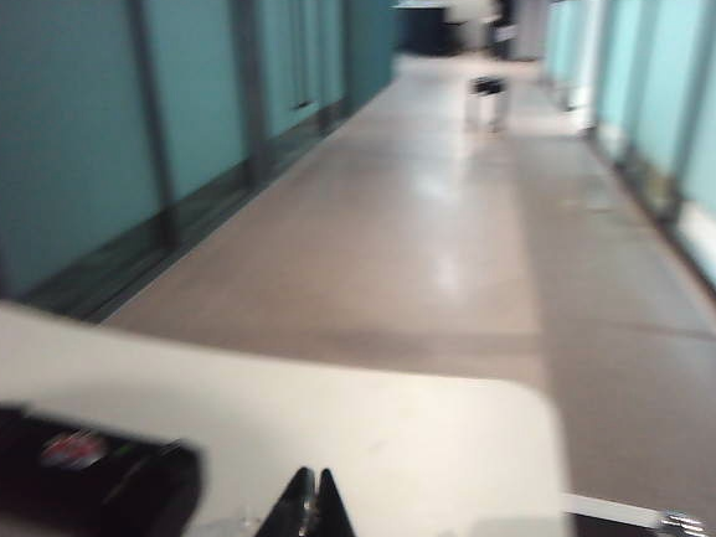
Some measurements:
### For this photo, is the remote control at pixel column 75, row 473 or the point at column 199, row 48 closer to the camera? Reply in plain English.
Out of the remote control at pixel column 75, row 473 and the point at column 199, row 48, closest to the camera is the remote control at pixel column 75, row 473.

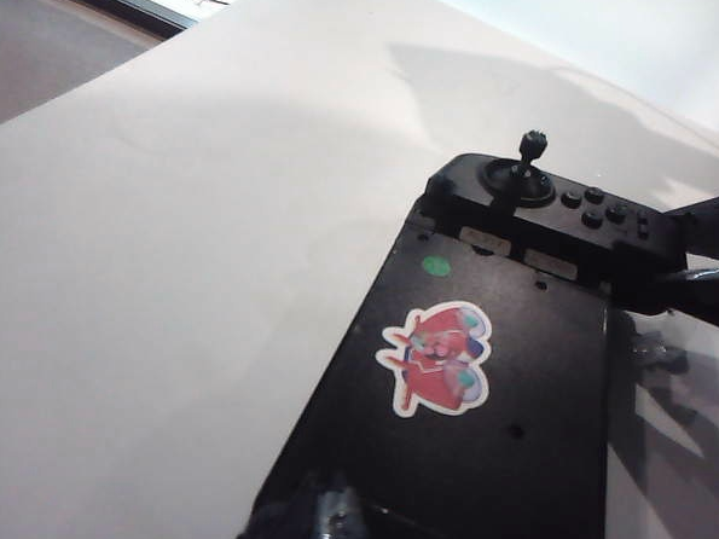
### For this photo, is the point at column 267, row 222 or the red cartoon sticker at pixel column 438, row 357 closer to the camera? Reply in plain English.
Out of the point at column 267, row 222 and the red cartoon sticker at pixel column 438, row 357, closest to the camera is the red cartoon sticker at pixel column 438, row 357.

